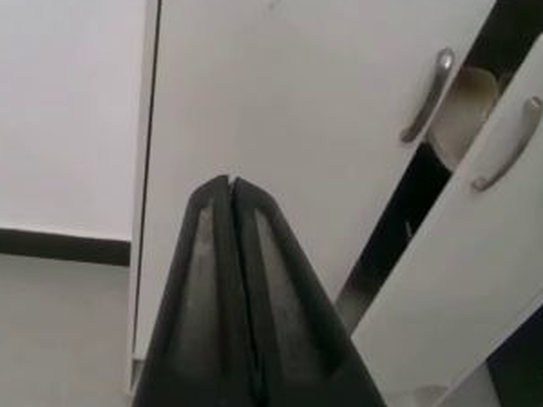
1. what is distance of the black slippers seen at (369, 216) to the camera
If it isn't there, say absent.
absent
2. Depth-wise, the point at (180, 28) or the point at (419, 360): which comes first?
The point at (180, 28)
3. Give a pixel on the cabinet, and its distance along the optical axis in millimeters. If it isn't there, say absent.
(294, 105), 437 mm
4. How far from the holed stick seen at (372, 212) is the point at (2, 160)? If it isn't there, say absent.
absent
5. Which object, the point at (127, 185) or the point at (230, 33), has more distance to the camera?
The point at (127, 185)
